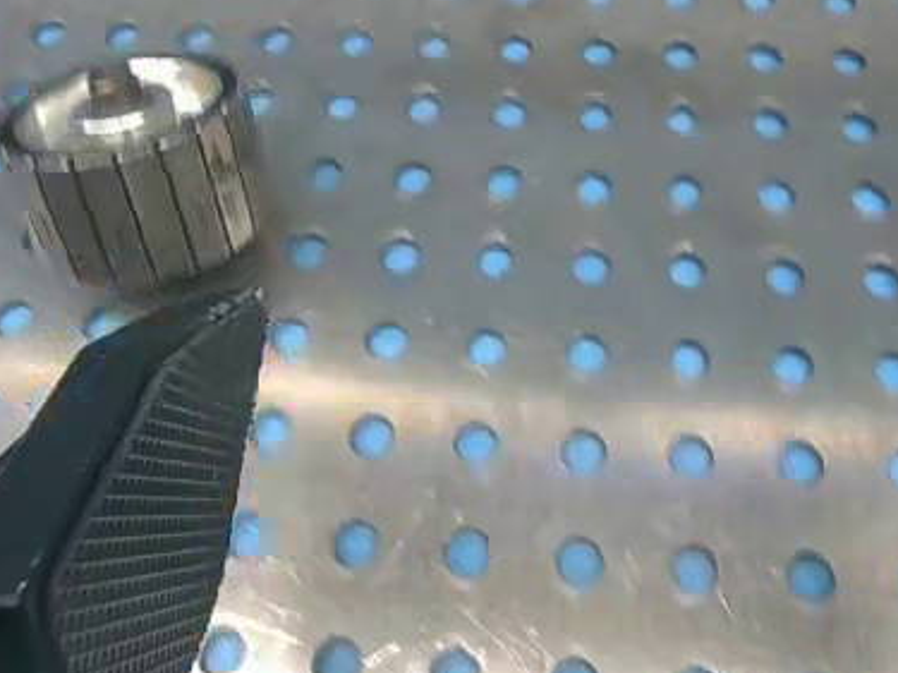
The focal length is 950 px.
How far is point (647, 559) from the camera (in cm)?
15.4
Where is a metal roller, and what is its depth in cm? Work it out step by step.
Position in the image: (135, 149)
Opposite edges: (31, 214), (253, 125)
Size in the image = √((253 - 31)² + (214 - 125)²) = 239 px
Real size ≈ 4.2 cm
Depth = focal length × real size / size in the image = 950 × 4.2 / 239 = 16.7 cm
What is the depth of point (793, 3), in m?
0.22
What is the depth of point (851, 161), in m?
0.20
